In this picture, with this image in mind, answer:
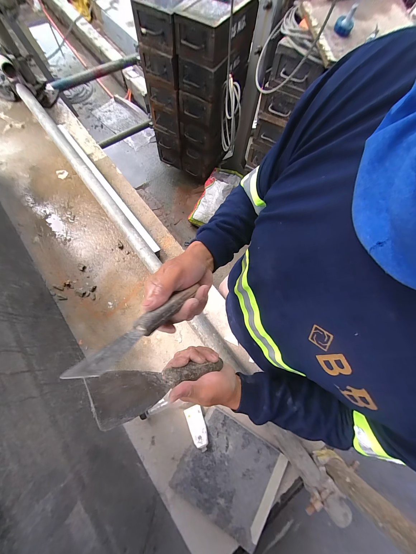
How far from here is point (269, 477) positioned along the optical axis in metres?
0.521

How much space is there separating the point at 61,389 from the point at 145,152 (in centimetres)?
217.8

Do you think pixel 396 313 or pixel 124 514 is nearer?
pixel 396 313

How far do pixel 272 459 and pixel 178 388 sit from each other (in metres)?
0.468

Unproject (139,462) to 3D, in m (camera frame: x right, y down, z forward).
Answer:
(-0.172, 0.469, 0.518)

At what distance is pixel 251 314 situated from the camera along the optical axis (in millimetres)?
332

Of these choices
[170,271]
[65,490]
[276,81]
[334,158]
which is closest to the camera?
[334,158]

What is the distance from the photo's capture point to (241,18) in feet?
3.352

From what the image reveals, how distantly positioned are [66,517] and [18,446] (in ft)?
0.391

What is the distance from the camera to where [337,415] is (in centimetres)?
31.4

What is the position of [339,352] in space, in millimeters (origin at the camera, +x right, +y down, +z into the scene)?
(133, 77, 208)

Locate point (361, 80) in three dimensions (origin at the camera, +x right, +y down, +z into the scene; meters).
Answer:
(0.134, -0.172, 0.180)

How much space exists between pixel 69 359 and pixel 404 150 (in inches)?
28.09

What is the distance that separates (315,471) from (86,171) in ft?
3.803

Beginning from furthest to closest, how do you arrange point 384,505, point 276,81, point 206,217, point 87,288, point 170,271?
1. point 206,217
2. point 276,81
3. point 87,288
4. point 384,505
5. point 170,271

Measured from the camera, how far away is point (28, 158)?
87.5 cm

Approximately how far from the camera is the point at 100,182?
77.6cm

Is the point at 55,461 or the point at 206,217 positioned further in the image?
the point at 206,217

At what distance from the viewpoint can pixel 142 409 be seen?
222mm

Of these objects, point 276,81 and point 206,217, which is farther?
point 206,217

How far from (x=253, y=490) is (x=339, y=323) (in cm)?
58.0

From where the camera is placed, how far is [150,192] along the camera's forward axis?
1809 millimetres

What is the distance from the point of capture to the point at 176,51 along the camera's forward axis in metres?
1.039
